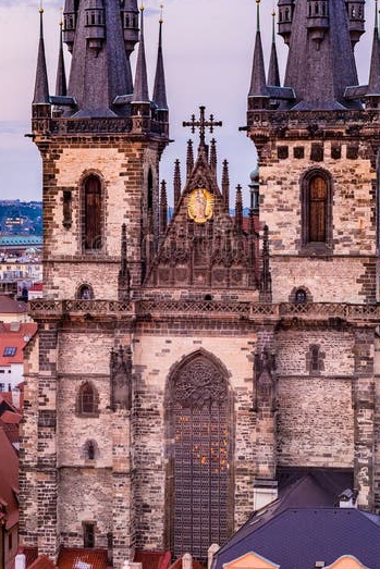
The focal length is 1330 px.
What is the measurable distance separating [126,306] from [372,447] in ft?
42.5

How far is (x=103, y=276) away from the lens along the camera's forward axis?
63.7 m

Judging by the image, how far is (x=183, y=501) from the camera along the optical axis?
207 ft

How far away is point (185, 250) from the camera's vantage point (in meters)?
62.6

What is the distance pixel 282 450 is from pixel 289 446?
364 millimetres

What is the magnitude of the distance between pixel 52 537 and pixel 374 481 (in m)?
15.2

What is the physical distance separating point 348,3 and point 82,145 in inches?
576

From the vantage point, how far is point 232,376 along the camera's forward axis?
62.2 metres

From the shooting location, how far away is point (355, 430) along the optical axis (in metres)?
60.7

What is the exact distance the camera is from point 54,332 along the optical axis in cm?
6314

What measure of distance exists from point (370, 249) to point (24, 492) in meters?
19.8

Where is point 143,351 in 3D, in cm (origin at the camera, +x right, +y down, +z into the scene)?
(-221, 317, 6292)

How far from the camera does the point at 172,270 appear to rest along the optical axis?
6273 cm

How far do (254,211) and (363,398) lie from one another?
15998mm

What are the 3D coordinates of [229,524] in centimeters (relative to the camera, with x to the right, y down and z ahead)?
(181, 1114, 6230)

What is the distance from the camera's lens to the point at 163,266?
206 feet

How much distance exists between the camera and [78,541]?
2500 inches

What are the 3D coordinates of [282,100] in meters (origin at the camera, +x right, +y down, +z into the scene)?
(4.34, -8.63, 62.32)
